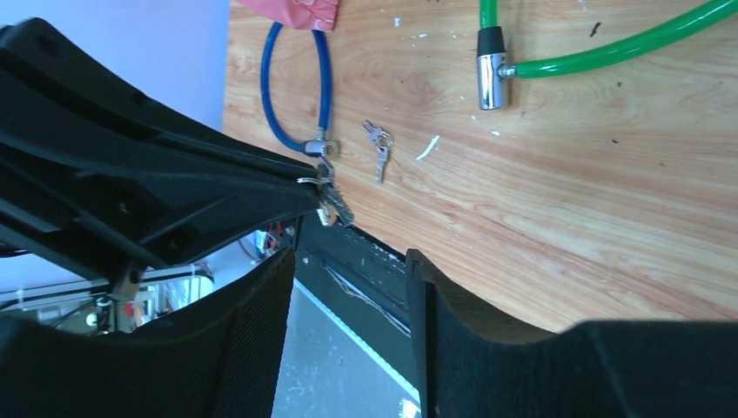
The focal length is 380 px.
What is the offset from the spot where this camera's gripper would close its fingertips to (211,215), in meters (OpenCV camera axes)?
(-0.065, -0.016, 0.022)

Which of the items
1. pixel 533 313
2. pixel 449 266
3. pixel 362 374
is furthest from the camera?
pixel 362 374

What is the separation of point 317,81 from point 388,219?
22.0cm

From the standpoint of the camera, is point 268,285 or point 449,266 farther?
point 449,266

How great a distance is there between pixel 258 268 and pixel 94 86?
0.321 ft

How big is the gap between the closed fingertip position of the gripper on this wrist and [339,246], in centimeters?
32.5

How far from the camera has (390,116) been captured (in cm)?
39.1

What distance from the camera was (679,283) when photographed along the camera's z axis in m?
0.21

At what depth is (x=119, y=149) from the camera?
0.444 feet

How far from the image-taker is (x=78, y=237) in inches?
6.15

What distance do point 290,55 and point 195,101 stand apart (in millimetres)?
323

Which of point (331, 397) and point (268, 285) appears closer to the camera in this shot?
point (268, 285)

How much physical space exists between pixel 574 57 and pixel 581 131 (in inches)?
1.99

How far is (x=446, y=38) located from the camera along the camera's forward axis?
0.33 m

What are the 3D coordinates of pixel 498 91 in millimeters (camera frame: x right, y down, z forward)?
(98, -85, 276)

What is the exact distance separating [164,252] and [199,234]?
0.02m

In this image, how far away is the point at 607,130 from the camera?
0.24 metres

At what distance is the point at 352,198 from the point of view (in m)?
0.45

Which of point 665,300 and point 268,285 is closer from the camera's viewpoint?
point 268,285

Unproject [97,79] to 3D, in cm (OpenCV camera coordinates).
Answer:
(-10.3, -4.9, 14.1)

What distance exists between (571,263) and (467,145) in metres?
0.12

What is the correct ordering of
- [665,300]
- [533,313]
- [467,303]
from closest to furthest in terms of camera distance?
[467,303] → [665,300] → [533,313]

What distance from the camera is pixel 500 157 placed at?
0.974 feet

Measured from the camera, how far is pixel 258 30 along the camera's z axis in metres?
0.62

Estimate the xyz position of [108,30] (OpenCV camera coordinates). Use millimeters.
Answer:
(-449, -308, 645)

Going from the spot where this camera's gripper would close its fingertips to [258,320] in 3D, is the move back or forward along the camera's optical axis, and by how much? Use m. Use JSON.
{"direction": "back", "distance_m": 0.055}

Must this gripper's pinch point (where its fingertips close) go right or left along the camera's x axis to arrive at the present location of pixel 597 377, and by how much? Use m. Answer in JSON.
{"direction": "right", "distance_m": 0.026}
